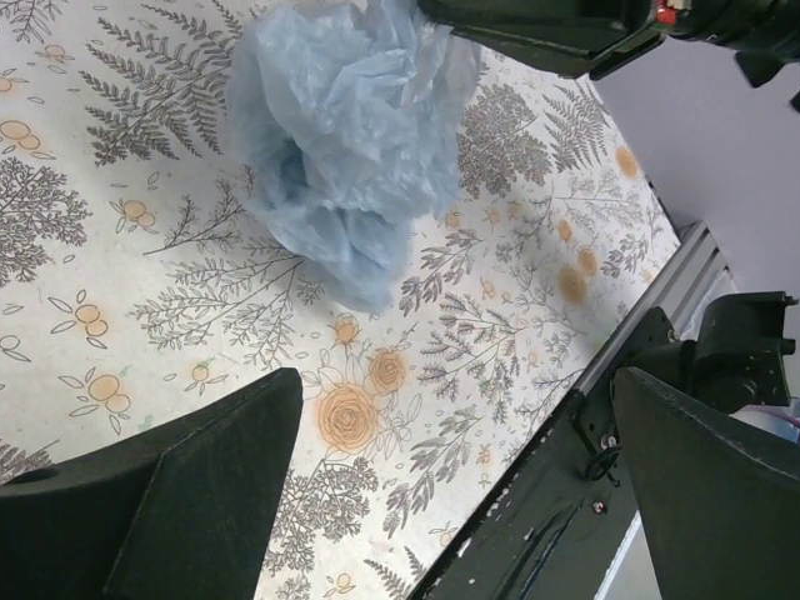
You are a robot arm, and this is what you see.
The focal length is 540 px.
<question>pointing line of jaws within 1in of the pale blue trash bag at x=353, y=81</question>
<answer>no</answer>
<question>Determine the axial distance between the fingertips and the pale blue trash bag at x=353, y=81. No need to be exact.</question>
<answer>4in from the fingertips.</answer>
